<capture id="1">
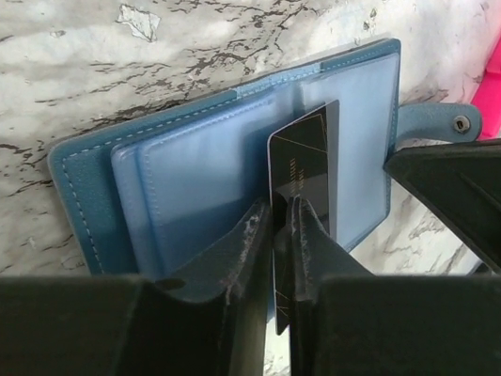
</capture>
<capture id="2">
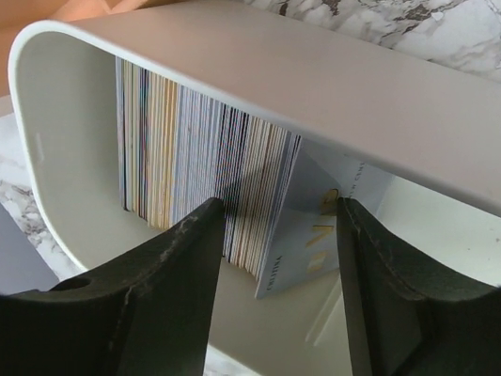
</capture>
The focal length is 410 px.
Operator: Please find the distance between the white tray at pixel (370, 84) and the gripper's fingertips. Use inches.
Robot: 2.3
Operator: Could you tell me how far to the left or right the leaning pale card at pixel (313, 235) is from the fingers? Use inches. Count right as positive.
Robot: 0.5
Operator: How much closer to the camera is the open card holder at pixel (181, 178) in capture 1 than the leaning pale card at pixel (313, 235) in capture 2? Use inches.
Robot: 1.2
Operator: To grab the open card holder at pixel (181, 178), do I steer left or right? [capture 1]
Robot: left
